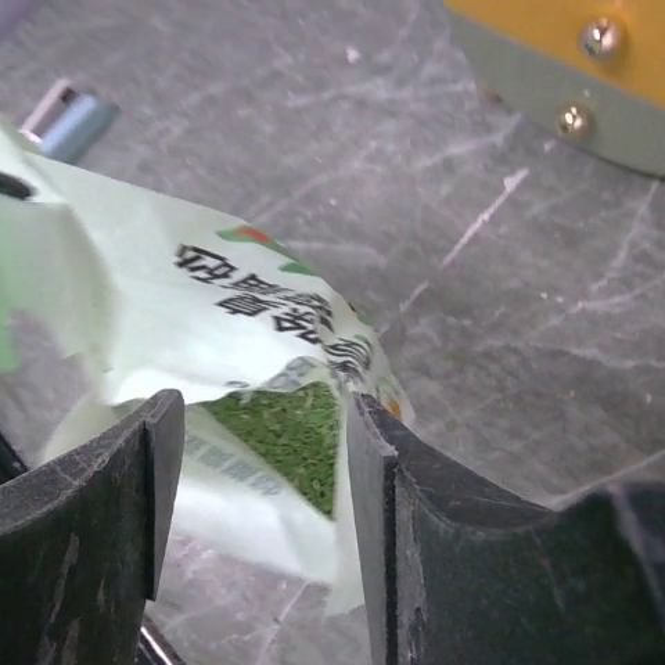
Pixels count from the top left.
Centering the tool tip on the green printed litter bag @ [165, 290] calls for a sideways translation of 4 cm left.
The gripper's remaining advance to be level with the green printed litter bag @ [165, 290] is 6 cm.
